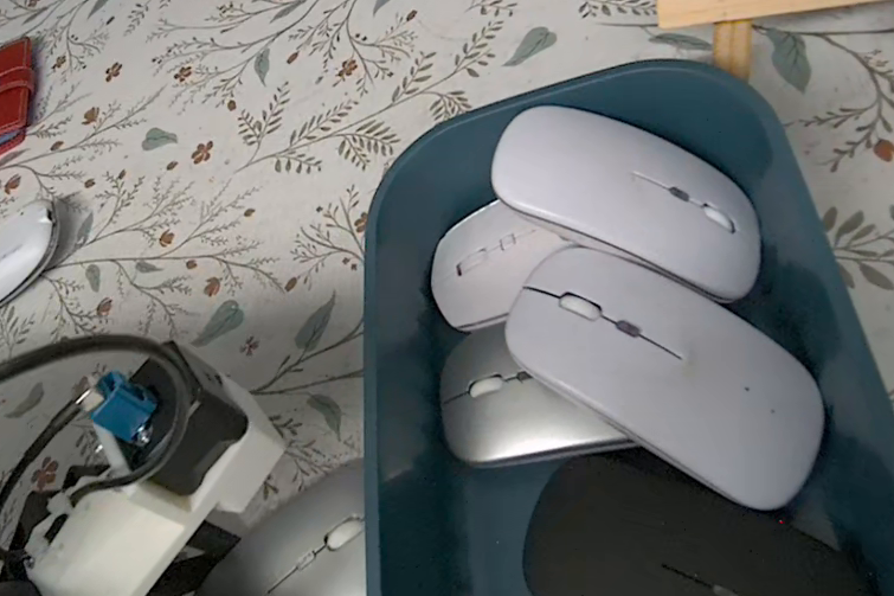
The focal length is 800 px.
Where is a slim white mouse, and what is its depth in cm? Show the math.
Position in the image: (613, 331)
Edge pixels: (631, 434), (714, 303)
Apparent span = √((714 − 631)² + (434 − 303)²) = 155 px
Real span ≈ 5.6 cm
Depth = focal length × real span / apparent span = 800 × 5.6 / 155 = 28.9 cm
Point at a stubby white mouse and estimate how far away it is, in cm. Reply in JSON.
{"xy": [495, 247], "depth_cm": 35.7}
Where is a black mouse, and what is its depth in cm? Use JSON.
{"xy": [645, 553], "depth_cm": 28.1}
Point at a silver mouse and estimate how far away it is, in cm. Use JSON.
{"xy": [282, 593], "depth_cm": 30.3}
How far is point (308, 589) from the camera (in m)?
0.301
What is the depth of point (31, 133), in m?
0.623
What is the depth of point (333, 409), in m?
0.386
